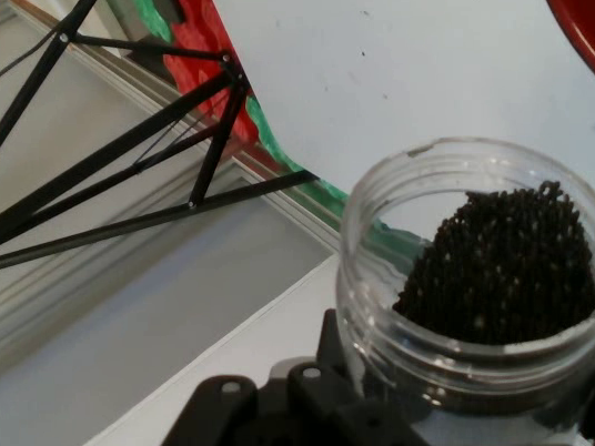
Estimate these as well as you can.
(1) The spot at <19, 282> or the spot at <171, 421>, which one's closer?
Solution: The spot at <171, 421>
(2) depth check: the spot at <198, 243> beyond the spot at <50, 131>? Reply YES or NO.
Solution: NO
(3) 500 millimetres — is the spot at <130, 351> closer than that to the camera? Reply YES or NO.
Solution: NO
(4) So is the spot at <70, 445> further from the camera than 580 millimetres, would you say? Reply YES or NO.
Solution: YES
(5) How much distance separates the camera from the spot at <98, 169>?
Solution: 824 millimetres
